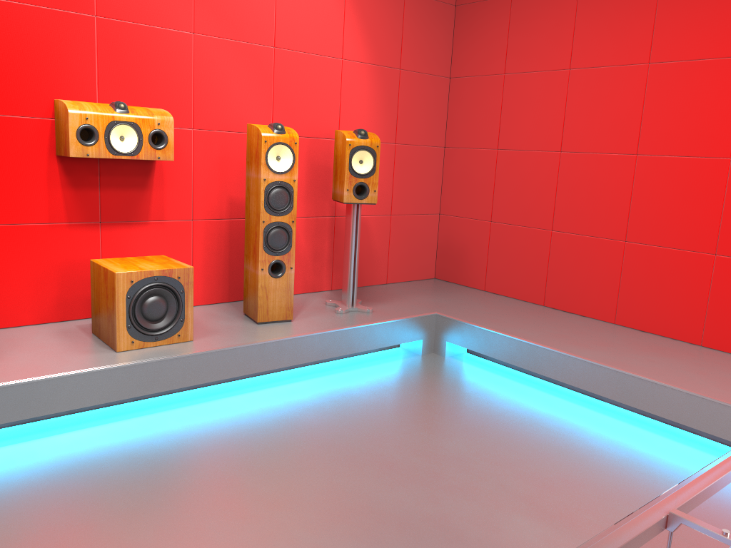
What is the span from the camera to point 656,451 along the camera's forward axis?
8.81 ft

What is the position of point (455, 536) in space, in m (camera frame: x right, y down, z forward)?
(0.28, 0.83, 2.00)

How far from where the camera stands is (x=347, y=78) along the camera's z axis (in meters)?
4.06

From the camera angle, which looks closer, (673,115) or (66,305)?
(66,305)

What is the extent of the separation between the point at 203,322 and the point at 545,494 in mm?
1919

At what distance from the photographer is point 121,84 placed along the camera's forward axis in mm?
3181

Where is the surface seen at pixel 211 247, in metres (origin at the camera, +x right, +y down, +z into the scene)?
(-0.89, -0.15, 3.66)

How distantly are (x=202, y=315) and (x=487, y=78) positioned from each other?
252 cm

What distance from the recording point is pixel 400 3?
4.23 meters

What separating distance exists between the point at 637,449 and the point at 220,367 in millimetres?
1867

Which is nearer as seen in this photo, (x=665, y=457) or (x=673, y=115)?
(x=665, y=457)

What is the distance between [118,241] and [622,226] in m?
2.83

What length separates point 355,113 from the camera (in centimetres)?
415

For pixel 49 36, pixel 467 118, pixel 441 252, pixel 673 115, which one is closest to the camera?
pixel 49 36

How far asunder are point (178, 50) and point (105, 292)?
137cm

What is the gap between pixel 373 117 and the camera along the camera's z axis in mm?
4250

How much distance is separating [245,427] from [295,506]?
2.13 ft

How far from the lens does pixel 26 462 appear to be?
2300 mm

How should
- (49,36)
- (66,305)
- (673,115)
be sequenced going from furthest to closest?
(673,115)
(66,305)
(49,36)

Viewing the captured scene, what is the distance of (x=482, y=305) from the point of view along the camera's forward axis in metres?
4.11

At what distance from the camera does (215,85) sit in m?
3.50

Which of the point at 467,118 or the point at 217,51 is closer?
the point at 217,51

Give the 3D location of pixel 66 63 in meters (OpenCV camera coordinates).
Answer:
(-1.42, -1.00, 3.01)
